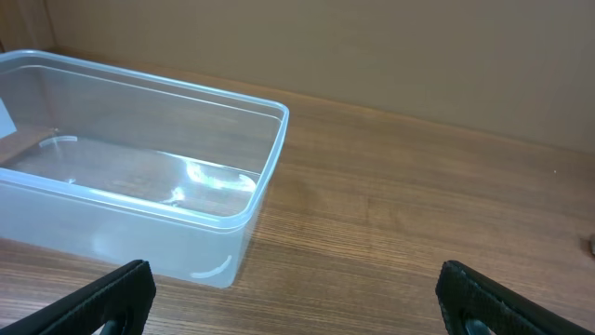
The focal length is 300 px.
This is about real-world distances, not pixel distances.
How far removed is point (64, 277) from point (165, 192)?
0.389 ft

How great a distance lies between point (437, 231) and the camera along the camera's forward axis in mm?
357

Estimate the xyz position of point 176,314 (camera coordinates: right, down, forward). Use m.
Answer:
(-0.096, 0.113, 0.233)

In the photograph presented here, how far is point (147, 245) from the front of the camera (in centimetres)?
22.1

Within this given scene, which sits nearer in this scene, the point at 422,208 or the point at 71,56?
the point at 422,208

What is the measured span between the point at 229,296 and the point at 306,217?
12.2 cm

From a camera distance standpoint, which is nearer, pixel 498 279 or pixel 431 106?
pixel 498 279

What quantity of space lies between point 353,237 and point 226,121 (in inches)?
7.62

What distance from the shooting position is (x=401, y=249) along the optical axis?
1.066ft

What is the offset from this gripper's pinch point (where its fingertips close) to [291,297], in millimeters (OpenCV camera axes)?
(-6, 78, 166)

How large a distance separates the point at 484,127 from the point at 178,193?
0.60m

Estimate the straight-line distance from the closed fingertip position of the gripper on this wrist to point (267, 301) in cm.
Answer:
17.9

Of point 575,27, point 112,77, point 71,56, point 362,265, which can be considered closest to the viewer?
point 362,265

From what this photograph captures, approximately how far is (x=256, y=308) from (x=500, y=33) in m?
0.58

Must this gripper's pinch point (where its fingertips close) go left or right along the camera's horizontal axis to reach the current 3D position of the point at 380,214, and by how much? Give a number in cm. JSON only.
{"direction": "right", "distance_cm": 9.9}

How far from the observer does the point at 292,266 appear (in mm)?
285

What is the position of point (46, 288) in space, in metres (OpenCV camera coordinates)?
(-0.196, 0.093, 0.232)

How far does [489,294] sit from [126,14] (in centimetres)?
70.7

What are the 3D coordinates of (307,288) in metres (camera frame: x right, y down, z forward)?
(0.007, 0.107, 0.270)

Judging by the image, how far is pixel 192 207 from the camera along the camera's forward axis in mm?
323

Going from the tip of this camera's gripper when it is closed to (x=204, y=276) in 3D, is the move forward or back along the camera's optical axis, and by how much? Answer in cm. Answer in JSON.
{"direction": "forward", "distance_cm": 14.8}

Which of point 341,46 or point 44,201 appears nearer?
point 44,201

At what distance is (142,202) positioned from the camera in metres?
0.19

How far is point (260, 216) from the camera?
32.9 cm

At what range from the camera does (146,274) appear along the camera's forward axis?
0.302 feet

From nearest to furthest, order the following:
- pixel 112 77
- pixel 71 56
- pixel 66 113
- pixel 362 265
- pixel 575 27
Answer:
pixel 362 265, pixel 112 77, pixel 66 113, pixel 575 27, pixel 71 56

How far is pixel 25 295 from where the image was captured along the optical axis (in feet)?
0.74
